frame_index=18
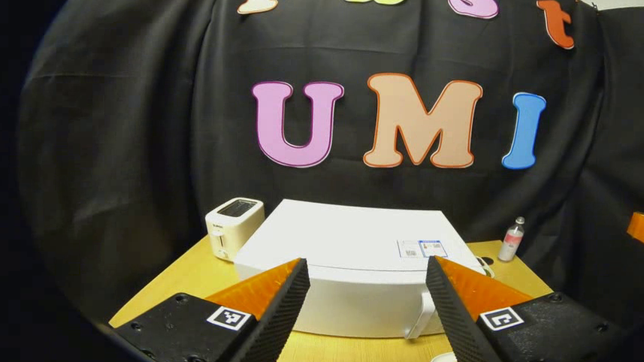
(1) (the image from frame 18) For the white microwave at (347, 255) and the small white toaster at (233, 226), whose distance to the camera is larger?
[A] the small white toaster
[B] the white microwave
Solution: [A] the small white toaster
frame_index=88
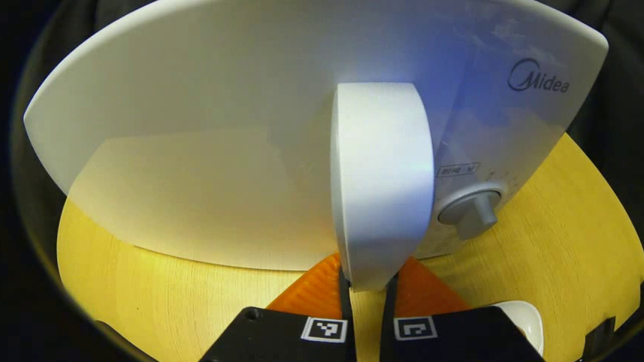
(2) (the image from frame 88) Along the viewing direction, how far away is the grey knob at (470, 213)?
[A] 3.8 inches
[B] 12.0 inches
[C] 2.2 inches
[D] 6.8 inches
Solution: [A] 3.8 inches
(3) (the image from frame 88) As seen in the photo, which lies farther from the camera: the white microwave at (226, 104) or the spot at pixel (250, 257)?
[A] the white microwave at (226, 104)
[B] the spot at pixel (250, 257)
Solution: [B] the spot at pixel (250, 257)
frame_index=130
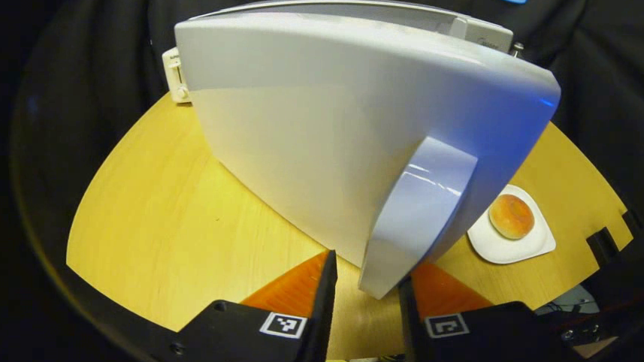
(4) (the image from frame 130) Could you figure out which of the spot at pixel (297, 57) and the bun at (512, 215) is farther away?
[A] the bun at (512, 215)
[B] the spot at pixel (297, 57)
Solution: [A] the bun at (512, 215)
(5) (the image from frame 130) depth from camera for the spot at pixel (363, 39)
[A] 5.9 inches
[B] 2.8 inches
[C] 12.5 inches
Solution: [B] 2.8 inches
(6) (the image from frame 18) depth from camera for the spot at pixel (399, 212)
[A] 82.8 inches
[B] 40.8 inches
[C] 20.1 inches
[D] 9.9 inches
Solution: [C] 20.1 inches
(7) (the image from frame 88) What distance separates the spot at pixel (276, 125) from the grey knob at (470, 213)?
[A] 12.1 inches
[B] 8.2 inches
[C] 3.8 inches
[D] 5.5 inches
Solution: [C] 3.8 inches
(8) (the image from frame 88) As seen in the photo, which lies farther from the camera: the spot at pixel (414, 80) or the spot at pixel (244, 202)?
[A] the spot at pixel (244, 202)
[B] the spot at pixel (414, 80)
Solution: [A] the spot at pixel (244, 202)
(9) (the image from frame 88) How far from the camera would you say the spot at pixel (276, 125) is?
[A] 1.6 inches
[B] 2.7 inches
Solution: [B] 2.7 inches
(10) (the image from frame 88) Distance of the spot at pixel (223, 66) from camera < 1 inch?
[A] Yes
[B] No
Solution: [B] No
